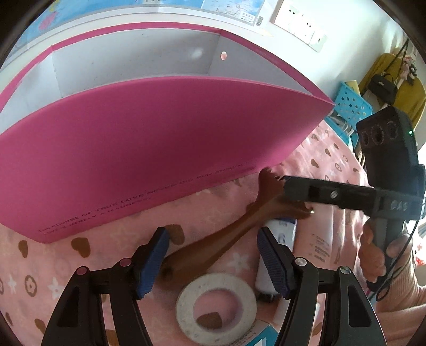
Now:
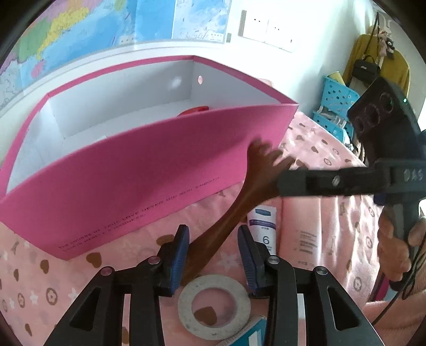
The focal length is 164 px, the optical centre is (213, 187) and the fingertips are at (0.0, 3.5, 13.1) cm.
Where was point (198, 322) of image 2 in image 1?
[200, 326]
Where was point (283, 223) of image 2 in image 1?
[300, 227]
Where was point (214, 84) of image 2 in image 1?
[239, 63]
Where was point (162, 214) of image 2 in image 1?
[169, 198]
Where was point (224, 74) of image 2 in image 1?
[253, 53]
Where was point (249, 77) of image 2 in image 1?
[280, 61]
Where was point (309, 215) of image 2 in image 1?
[324, 221]
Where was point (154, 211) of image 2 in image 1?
[160, 194]
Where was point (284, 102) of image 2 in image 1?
[316, 95]
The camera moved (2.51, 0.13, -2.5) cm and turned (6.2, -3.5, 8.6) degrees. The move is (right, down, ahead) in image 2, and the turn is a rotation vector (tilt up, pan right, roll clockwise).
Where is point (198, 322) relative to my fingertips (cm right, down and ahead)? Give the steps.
Match in image 1: (200, 326)
Lens distortion: too large to triangulate
Depth: about 10.0 cm
Right of the camera: about -1.3 cm
Down from the camera: about 11.0 cm
From the fingertips = (right, down, depth) - fingertips = (-1.3, 11.0, 10.0) - (0.0, 3.5, 13.1) = (-1.3, 7.5, -3.1) cm
Between the fingers? no
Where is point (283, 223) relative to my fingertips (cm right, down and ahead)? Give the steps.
Match in image 1: (300, 227)
Lens distortion: too large to triangulate
Depth: about 15.7 cm
Right of the camera: about 7.3 cm
Down from the camera: about 3.8 cm
From the fingertips = (right, down, depth) - fingertips = (7.3, 3.8, 15.7) - (0.0, 3.5, 13.1) = (7.3, 0.3, 2.6) cm
Between the fingers? no
